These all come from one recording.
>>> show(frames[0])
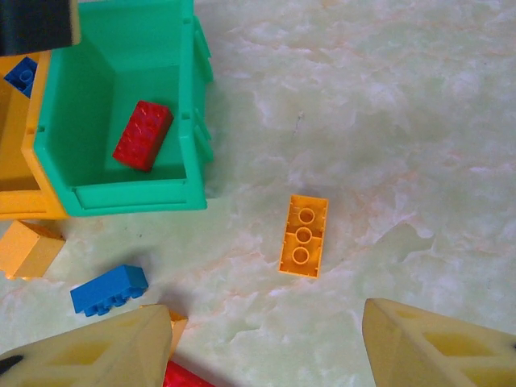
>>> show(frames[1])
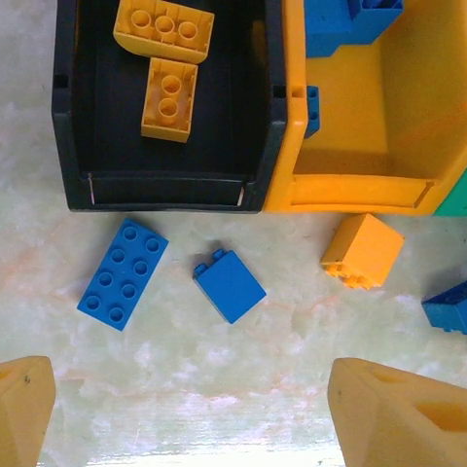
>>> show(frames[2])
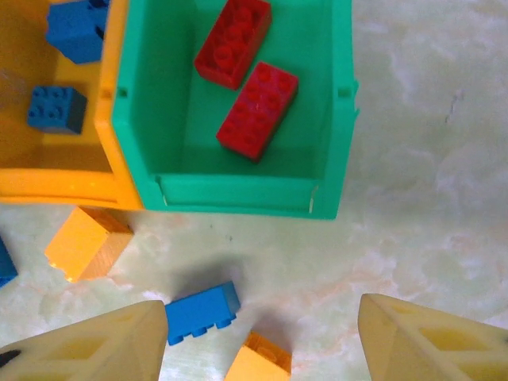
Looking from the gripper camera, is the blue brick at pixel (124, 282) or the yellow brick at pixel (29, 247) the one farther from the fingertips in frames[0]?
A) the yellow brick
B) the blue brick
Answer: A
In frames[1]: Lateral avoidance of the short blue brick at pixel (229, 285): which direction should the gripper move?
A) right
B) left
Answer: B
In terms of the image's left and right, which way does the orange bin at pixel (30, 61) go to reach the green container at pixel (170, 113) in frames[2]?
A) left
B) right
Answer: B
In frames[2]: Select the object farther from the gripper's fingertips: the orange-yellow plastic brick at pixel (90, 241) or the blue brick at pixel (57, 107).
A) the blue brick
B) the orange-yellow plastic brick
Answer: A
